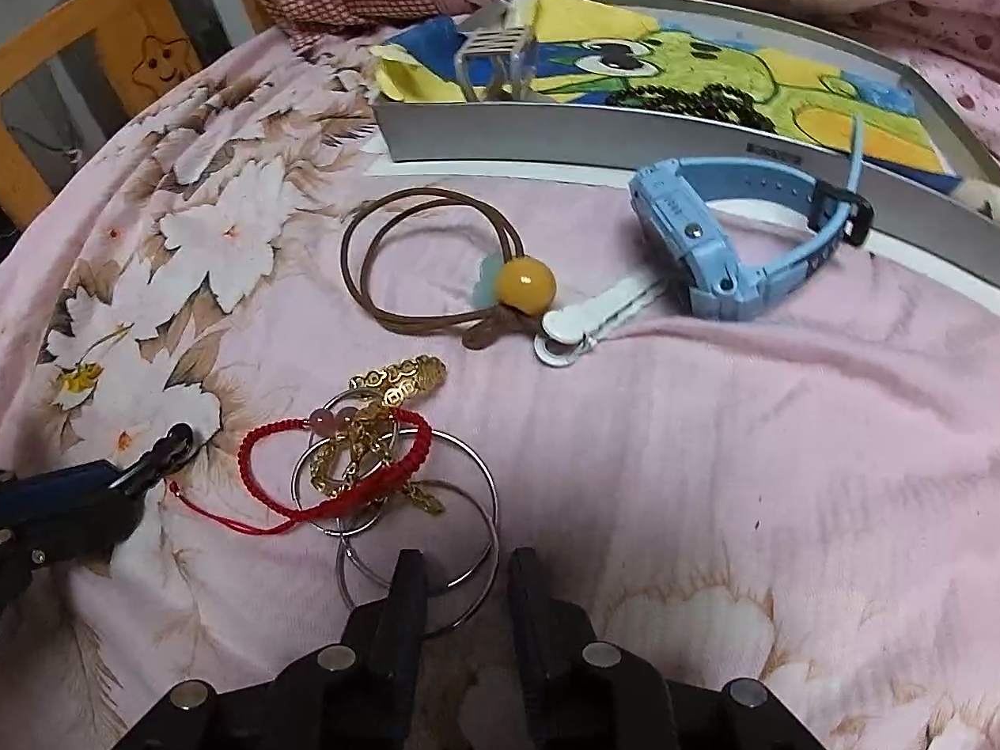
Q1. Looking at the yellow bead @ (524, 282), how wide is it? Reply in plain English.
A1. To fit around the yellow bead @ (524, 282), the fingers should spread 1.7 centimetres.

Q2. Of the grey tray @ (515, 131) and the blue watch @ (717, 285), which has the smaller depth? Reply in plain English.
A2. Between the grey tray @ (515, 131) and the blue watch @ (717, 285), the one more in the foreground is the blue watch.

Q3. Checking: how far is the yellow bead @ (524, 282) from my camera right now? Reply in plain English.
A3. The estimated depth of the yellow bead @ (524, 282) from the camera is 13.4 centimetres.

